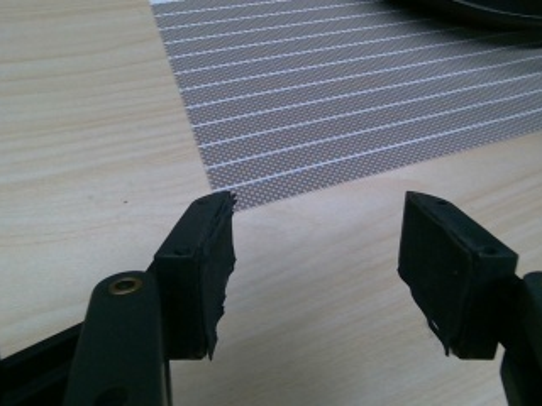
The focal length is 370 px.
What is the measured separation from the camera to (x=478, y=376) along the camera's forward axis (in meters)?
0.131

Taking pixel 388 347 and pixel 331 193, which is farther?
pixel 331 193

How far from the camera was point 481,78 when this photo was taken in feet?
0.690

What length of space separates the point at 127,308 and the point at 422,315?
11.6cm

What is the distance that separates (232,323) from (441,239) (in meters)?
0.084

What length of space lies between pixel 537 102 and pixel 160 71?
213 millimetres

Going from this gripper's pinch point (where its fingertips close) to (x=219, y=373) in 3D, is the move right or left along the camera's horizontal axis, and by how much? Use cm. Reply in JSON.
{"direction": "left", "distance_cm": 3.3}

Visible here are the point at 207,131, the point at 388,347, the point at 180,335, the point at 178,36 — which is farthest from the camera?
the point at 178,36

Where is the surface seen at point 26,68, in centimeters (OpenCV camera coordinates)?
(-12.5, -6.9, 19.3)

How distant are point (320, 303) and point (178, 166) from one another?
87 mm

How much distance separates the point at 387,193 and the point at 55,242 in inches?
5.56

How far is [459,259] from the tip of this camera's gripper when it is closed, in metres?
0.046

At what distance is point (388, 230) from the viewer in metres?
0.158

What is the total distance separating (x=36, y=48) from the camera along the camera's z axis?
0.201 metres

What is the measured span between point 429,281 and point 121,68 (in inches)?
7.27

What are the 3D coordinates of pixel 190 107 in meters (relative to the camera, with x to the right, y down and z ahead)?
(-0.040, -0.048, 0.186)

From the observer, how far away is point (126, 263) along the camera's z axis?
14.5cm

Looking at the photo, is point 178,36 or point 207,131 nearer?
point 207,131

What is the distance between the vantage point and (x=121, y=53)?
20.3 centimetres

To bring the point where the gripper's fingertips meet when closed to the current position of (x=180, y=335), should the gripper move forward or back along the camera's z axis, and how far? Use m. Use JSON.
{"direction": "back", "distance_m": 0.036}

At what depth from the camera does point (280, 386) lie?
0.415ft

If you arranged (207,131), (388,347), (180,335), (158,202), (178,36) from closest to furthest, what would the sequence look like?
1. (180,335)
2. (388,347)
3. (158,202)
4. (207,131)
5. (178,36)

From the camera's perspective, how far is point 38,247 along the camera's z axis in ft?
0.481

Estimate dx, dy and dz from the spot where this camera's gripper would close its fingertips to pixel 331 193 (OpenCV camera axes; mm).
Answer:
(12, -12, 53)

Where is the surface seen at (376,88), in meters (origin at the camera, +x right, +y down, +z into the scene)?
(0.059, -0.063, 0.201)

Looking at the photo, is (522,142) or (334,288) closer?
(334,288)

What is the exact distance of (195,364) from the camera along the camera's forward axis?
12.9 cm
